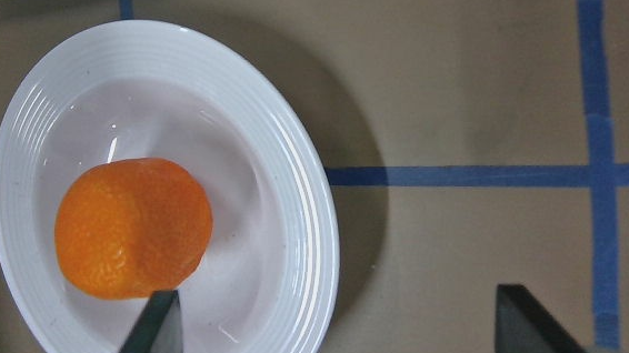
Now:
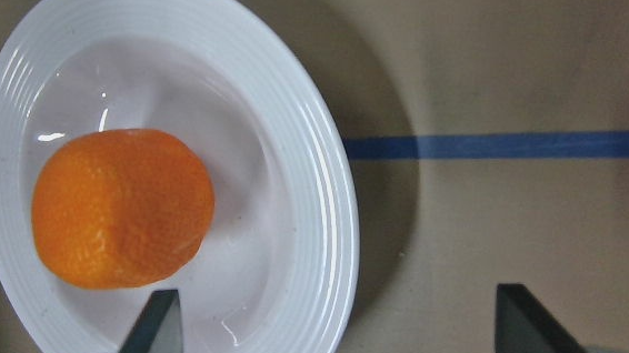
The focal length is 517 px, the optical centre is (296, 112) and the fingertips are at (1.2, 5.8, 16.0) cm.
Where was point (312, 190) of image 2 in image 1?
[300, 212]
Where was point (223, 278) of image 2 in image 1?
[219, 288]
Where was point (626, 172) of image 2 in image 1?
[552, 198]
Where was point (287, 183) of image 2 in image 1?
[278, 206]
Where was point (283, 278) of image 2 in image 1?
[273, 288]
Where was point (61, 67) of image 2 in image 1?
[75, 102]
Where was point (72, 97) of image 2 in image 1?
[84, 128]
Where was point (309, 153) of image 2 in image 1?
[297, 180]
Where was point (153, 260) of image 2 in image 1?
[165, 273]
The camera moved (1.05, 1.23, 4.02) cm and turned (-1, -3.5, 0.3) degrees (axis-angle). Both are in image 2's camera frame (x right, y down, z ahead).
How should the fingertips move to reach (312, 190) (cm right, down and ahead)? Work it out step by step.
In image 1: (300, 212)
Lens distortion: small
Corrected for the turn = (300, 212) rotated by (1, 3.5, -0.3) degrees = (332, 203)
Parallax in x = 332 - 312 = 20 px
Pixels from centre = 332 - 296 = 36 px
Depth = (focal length * move right - pixels from centre * move ahead) / parallax = (517 * 1.05 - 36 * 4.02) / 20 = (542.85 - 144.72) / 20 = 398.13 / 20 = 19.9 cm
Right of the camera = (x - centre x) * depth / focal length = (312 - 296) * 19.9 / 517 = 0.6 cm
Down from the camera = (y - centre y) * depth / focal length = (190 - 112) * 19.9 / 517 = 3.0 cm
Offset = (right, down, depth) - fingertips = (0.6, 3.0, 19.9) - (1.2, 5.8, 16.0) = (-0.6, -2.8, 3.9) cm
If I closed now, would that point be between the fingertips? no
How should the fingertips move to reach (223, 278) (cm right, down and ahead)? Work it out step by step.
In image 1: (219, 288)
Lens distortion: small
Corrected for the turn = (219, 288) rotated by (1, 3.5, -0.3) degrees = (252, 277)
Parallax in x = 252 - 223 = 29 px
Pixels from centre = 252 - 296 = -44 px
Depth = (focal length * move right - pixels from centre * move ahead) / parallax = (517 * 1.05 - (-44) * 4.02) / 29 = (542.85 - (-176.88)) / 29 = 719.73 / 29 = 24.8 cm
Right of the camera = (x - centre x) * depth / focal length = (223 - 296) * 24.8 / 517 = -3.5 cm
Down from the camera = (y - centre y) * depth / focal length = (278 - 112) * 24.8 / 517 = 8.0 cm
Offset = (right, down, depth) - fingertips = (-3.5, 8.0, 24.8) - (1.2, 5.8, 16.0) = (-4.7, 2.2, 8.8) cm
If I closed now, would that point be between the fingertips? no
